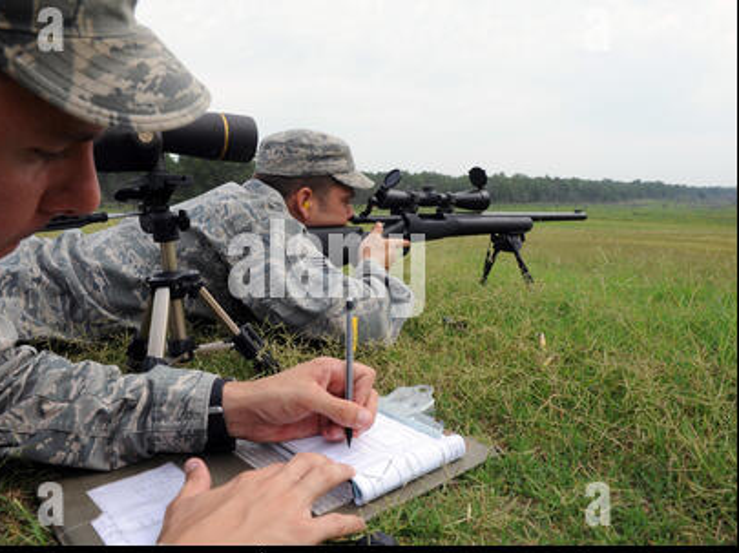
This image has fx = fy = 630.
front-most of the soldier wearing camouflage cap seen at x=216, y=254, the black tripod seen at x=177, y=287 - the black tripod
